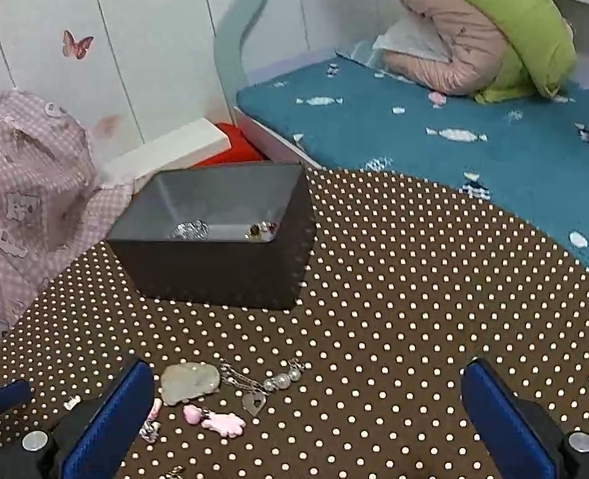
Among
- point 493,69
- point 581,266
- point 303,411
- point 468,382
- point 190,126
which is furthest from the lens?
point 190,126

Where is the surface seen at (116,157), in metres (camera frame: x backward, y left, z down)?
(-1.403, 0.721, -0.334)

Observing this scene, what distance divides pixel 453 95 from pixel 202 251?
1.210 metres

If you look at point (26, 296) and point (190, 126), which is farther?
point (190, 126)

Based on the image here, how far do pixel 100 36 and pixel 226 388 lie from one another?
1400 mm

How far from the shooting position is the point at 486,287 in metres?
0.252

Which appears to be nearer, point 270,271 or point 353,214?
point 270,271

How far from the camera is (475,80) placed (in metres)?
1.059

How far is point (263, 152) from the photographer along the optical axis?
4.569 ft

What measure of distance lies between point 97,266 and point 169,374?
183mm

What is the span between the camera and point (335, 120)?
1140 mm

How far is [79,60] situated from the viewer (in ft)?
3.715

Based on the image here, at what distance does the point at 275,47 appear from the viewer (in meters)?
1.466

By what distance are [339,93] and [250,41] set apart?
452 millimetres

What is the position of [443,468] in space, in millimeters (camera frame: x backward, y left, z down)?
(-168, -80, 123)

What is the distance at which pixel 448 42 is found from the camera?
108.5 centimetres

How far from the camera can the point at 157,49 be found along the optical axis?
4.147ft
